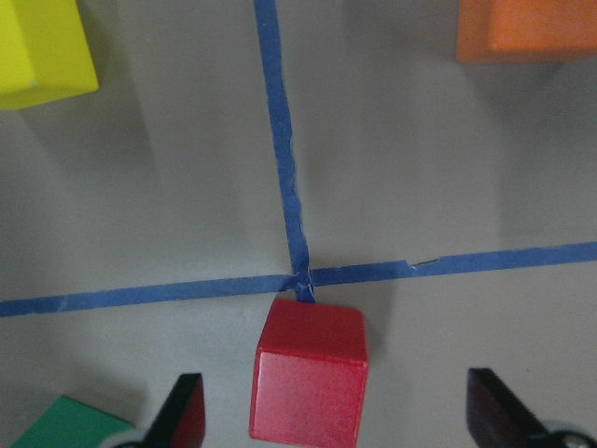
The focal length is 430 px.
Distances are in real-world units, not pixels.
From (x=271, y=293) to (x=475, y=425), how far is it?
0.12 metres

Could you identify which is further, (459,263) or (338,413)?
(459,263)

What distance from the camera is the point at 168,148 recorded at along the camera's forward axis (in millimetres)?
218

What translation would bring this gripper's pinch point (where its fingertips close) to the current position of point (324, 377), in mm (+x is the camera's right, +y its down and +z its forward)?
(-2, 9, 27)

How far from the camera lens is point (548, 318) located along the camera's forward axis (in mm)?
221

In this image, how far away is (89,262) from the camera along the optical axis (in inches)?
9.36

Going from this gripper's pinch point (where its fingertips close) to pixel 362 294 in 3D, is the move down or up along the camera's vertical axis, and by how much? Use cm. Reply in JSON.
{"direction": "up", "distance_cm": 2.1}

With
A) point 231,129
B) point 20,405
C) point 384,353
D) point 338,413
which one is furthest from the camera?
point 20,405

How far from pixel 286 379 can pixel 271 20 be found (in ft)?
0.53

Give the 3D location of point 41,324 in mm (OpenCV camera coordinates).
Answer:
(-150, 58, 251)

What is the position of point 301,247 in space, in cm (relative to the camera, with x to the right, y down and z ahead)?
(0.1, 1.2, 22.5)

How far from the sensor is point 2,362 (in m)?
0.26

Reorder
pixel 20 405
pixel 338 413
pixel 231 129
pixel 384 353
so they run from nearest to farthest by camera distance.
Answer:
pixel 338 413 → pixel 231 129 → pixel 384 353 → pixel 20 405

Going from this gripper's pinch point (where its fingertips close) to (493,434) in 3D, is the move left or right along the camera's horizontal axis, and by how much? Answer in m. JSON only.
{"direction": "right", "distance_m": 0.044}

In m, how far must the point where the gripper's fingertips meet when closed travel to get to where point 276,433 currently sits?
0.06

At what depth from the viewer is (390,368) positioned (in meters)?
0.24

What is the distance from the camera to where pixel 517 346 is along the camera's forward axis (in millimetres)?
227

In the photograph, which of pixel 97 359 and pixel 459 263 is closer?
pixel 459 263

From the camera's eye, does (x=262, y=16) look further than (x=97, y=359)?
No

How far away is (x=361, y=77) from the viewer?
0.20m

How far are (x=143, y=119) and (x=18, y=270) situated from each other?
0.379ft

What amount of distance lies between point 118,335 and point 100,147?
106 millimetres

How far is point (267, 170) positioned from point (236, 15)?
2.85 inches

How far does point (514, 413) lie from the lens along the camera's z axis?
4.50 inches

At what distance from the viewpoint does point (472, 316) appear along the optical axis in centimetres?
22.5

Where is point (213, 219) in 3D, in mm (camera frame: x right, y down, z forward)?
(-45, -2, 225)

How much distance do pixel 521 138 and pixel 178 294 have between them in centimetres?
19.0
